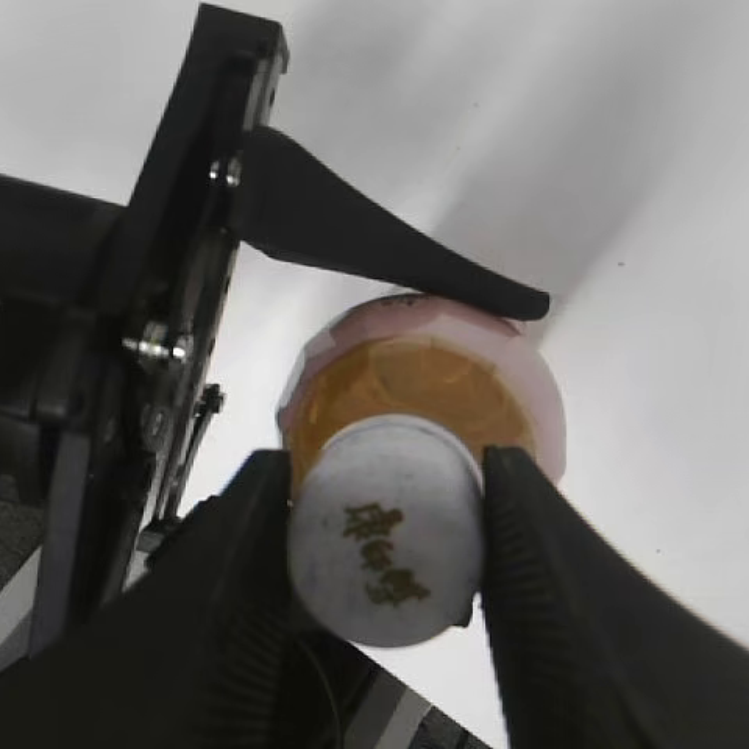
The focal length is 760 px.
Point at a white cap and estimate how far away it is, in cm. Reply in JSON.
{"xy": [387, 514], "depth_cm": 10.6}
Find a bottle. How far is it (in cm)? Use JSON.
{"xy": [415, 381], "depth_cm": 14.8}
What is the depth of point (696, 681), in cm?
6.3
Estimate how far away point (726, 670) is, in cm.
6.5
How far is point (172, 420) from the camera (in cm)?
16.9
